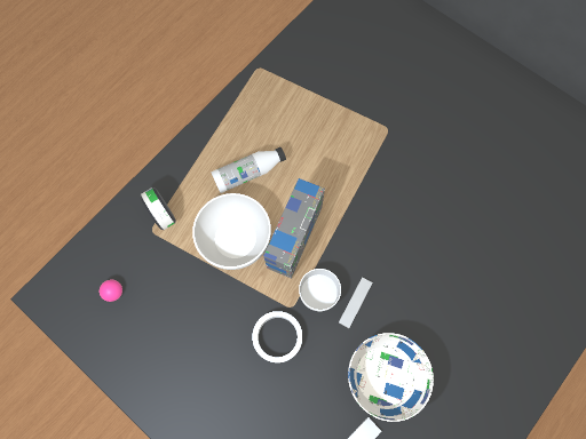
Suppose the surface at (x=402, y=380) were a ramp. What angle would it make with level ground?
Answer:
0 degrees.
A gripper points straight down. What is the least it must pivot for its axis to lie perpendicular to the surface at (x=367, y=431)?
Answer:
0 degrees.
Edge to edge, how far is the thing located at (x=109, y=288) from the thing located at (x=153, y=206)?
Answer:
5.2 inches.
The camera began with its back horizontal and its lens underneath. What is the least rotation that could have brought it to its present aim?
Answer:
17 degrees.
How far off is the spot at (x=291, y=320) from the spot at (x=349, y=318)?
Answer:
4.6 inches.
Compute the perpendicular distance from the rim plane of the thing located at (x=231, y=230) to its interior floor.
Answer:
2.4 inches.
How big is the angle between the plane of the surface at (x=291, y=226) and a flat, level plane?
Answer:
0 degrees.
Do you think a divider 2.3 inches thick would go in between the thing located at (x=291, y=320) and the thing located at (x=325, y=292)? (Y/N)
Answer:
N.
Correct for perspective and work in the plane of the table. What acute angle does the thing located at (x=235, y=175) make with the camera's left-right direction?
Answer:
25 degrees.
